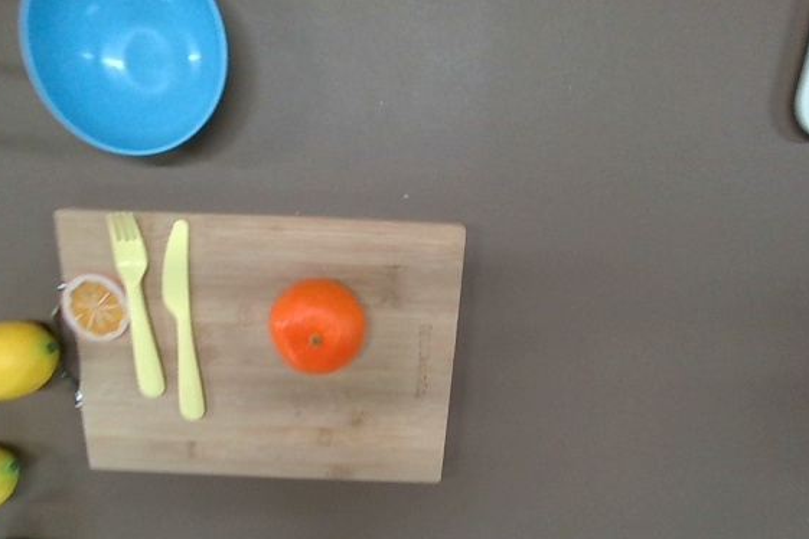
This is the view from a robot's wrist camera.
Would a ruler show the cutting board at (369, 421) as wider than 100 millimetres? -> Yes
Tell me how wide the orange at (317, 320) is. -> I'd say 73 millimetres.
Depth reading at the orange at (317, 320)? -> 417 millimetres.
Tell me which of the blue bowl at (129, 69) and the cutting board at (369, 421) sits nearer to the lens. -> That would be the blue bowl.
